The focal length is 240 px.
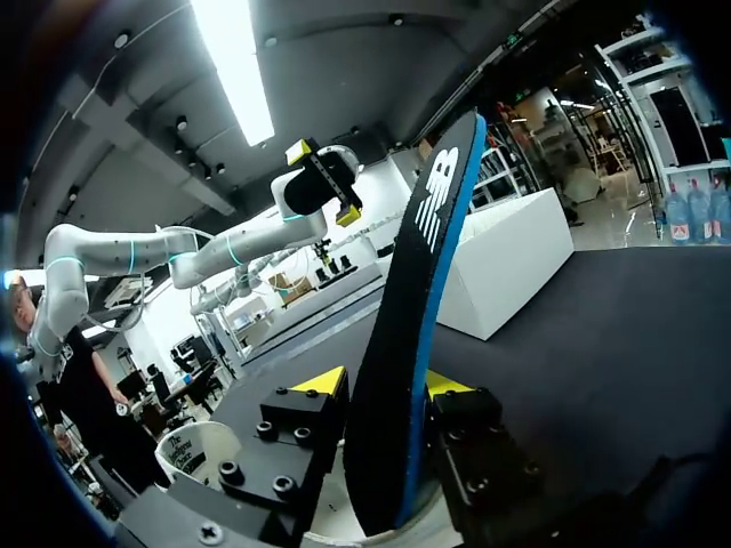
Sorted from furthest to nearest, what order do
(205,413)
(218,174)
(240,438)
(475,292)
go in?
(218,174) > (205,413) > (240,438) > (475,292)

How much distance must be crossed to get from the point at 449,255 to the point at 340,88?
3987 mm

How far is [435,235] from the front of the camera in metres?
0.086

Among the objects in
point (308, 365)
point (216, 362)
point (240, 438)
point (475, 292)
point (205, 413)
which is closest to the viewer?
point (475, 292)

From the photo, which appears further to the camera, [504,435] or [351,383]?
[351,383]

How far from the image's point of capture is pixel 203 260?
1.640 ft

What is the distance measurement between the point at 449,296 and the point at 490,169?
3.312m

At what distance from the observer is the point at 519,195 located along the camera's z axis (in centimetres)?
266.5

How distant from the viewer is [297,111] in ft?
9.267

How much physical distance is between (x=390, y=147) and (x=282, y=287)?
365.9 centimetres

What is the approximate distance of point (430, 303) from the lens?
8.1cm

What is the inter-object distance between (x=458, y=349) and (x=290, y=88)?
3.527 m

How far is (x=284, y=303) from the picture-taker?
4174 mm

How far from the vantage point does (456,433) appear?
0.067 metres

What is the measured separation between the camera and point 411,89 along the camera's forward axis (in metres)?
3.191

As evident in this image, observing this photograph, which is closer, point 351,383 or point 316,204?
point 316,204

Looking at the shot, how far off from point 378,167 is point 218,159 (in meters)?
3.255

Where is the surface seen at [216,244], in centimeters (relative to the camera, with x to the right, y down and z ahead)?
(-42.0, -9.2, 49.8)

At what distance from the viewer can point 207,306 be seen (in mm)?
1438

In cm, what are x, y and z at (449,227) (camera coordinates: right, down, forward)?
(2.3, -1.8, 7.9)

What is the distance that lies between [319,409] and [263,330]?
4.473 meters

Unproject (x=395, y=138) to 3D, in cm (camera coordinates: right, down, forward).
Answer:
(29.5, -318.0, 468.9)

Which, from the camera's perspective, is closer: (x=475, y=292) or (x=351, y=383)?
(x=475, y=292)
